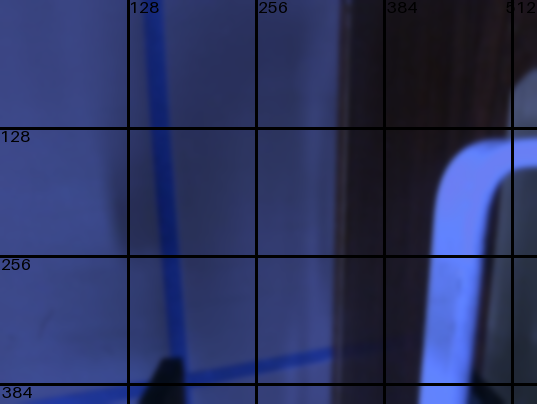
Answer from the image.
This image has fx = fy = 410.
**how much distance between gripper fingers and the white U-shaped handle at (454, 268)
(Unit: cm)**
7.0

